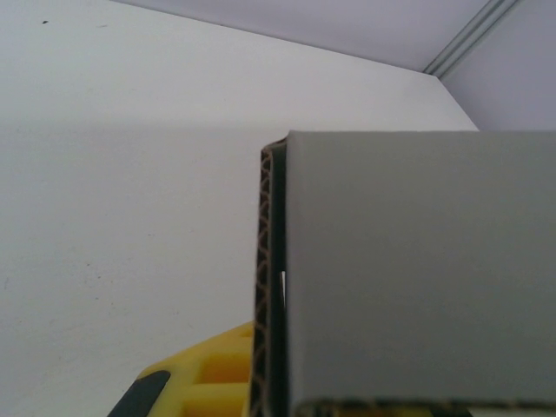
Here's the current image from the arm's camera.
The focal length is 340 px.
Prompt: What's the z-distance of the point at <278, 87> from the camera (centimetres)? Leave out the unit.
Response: 39.4

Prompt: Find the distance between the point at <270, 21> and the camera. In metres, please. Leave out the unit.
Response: 0.471

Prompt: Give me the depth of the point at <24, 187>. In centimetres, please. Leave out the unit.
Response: 19.5

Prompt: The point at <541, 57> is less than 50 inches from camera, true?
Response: yes

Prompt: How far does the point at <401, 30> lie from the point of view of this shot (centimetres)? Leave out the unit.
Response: 59.4

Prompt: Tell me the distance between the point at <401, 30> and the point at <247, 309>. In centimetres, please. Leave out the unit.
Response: 58.3

